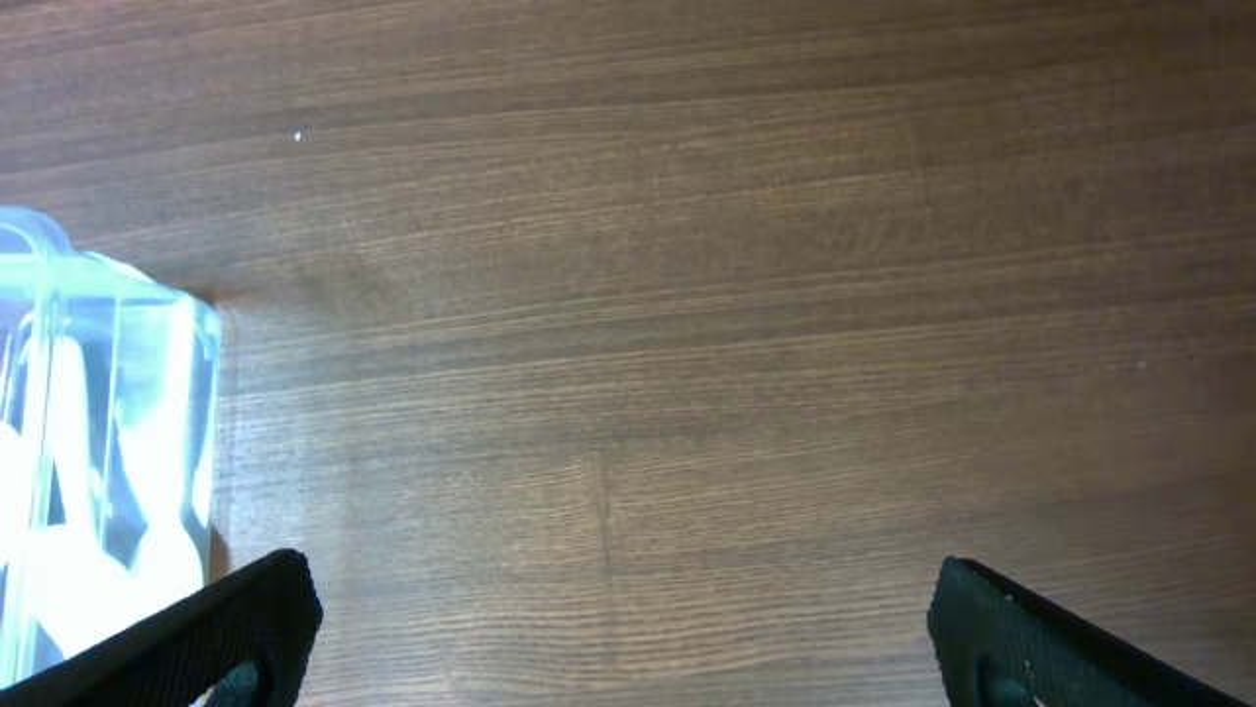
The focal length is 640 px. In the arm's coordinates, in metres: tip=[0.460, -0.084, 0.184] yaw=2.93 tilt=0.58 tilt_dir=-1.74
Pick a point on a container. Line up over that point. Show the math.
Container: at (110, 340)
Going straight down, the gripper lands at: (637, 493)
Gap right in the image ~ -0.259 m
Gap up in the image ~ 0.070 m
Image right, in the arm's axes = (cos(yaw), sin(yaw)) = (cos(2.93), sin(2.93)) = (-0.978, 0.210)
Image up, in the arm's axes = (-sin(yaw), cos(yaw)) = (-0.210, -0.978)
Move = gap right * image right + gap up * image up = -0.259 * (-0.978, 0.210) + 0.070 * (-0.210, -0.978) = (0.239, -0.123) m
Goal = tip + move = (0.460, -0.084) + (0.239, -0.123) = (0.699, -0.207) m
Length of the move = sqrt(0.239**2 + (-0.123)**2) = 0.269 m
Lined up before moving (within 0.02 m)? 0.269 >= 0.02, so no
